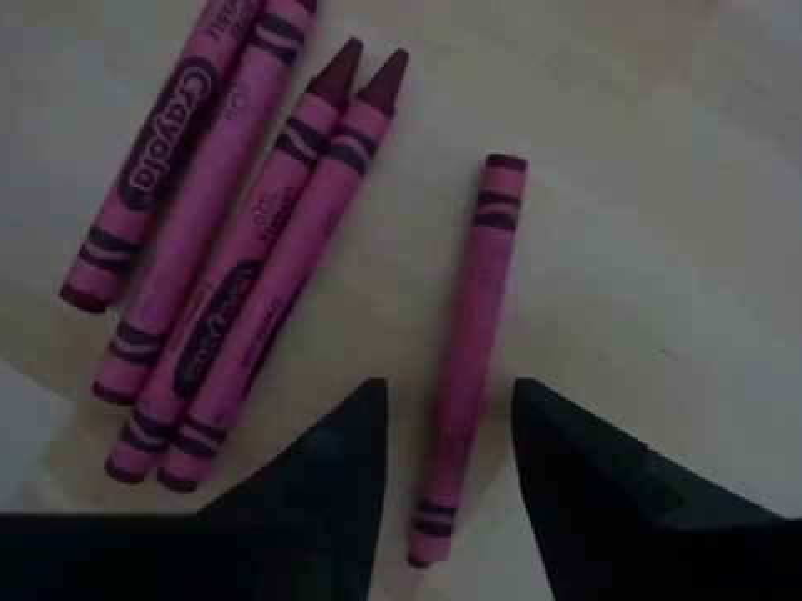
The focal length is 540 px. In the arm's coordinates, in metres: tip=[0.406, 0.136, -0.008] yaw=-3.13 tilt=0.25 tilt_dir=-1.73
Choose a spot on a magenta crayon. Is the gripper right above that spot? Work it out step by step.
Magenta crayon: pixel (187, 102)
Where the gripper would land: (456, 394)
Offset right in the image: about -0.050 m
Offset up in the image: about 0.056 m
Image right, in the arm's axes = (cos(yaw), sin(yaw)) = (cos(-3.13), sin(-3.13)) = (-1.000, -0.012)
Image up, in the arm's axes = (-sin(yaw), cos(yaw)) = (0.012, -1.000)
Move = offset right * image right + offset up * image up = -0.050 * (-1.000, -0.012) + 0.056 * (0.012, -1.000) = (0.051, -0.055) m
Target = tip + move = (0.406, 0.136) + (0.051, -0.055) = (0.457, 0.081) m
Distance to move = sqrt(0.051^2 + (-0.055)^2) = 0.075 m
Lined up (within 0.02 m)? 0.075 >= 0.02, so no
